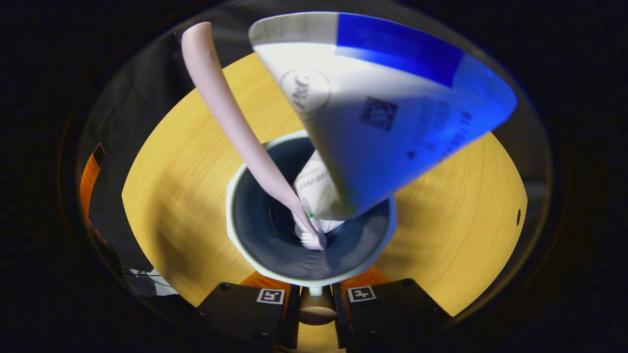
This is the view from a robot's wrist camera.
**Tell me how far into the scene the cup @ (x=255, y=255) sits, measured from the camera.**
About 6.2 cm from the camera.

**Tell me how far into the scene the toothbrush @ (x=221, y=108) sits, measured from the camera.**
About 4.6 cm from the camera.

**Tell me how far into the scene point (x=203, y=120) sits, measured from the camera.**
About 21.0 cm from the camera.

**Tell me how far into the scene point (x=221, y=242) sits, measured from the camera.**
About 15.7 cm from the camera.

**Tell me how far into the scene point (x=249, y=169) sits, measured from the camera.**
About 6.6 cm from the camera.

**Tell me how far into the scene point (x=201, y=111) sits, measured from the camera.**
About 21.8 cm from the camera.

